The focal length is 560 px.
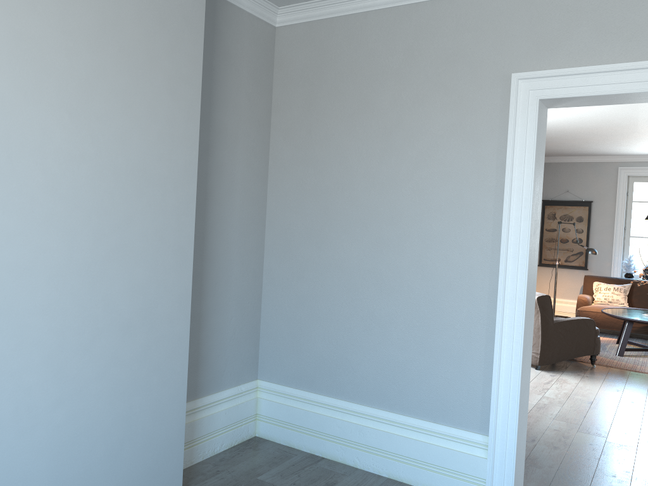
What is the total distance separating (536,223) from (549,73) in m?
0.74

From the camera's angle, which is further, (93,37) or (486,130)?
(486,130)

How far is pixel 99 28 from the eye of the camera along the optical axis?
223 centimetres

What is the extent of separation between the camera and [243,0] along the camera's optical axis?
331cm

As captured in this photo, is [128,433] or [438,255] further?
[438,255]

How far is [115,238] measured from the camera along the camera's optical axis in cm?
236

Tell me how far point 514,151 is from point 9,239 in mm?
2261

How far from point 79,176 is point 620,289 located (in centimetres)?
814

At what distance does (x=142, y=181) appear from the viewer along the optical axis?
2.46 metres

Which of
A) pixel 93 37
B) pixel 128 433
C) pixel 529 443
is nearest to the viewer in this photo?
pixel 93 37

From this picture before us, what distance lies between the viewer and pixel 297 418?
3473 mm

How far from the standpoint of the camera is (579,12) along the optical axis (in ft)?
8.77

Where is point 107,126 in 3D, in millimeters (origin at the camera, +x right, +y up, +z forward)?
(-885, 462, 2292)

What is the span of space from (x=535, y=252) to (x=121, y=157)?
6.73 feet

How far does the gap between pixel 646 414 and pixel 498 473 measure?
2.44 meters

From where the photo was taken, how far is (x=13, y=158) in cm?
198

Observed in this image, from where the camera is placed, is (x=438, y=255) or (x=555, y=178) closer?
(x=438, y=255)

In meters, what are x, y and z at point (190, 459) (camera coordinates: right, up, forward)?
(-0.75, -1.24, 3.15)

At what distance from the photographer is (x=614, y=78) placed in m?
2.57

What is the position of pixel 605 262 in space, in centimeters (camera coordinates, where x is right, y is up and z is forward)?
(456, -37, 908)

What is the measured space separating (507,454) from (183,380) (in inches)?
65.3

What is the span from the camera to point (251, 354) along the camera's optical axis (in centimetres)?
362

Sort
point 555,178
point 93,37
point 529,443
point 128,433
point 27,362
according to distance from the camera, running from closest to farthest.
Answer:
point 27,362 → point 93,37 → point 128,433 → point 529,443 → point 555,178
